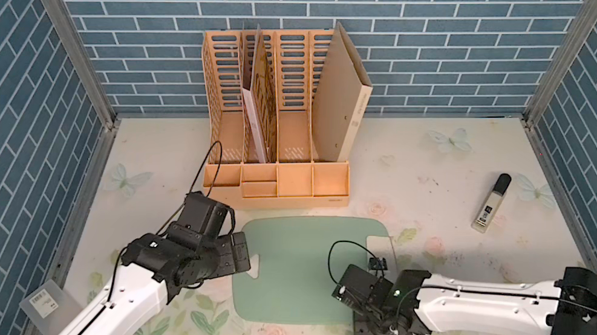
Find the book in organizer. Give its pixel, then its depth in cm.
(258, 101), 91.1 cm
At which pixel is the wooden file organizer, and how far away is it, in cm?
(260, 117), 95.2 cm
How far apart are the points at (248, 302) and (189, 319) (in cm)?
12.0
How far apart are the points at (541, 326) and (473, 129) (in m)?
0.824
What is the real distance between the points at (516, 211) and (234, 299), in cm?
68.2
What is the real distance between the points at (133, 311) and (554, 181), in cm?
108.1
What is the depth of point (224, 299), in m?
0.905
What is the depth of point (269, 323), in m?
0.872
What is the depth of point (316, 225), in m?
1.023
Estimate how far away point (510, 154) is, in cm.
116.2
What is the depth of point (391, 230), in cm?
100.9
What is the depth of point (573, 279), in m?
0.485
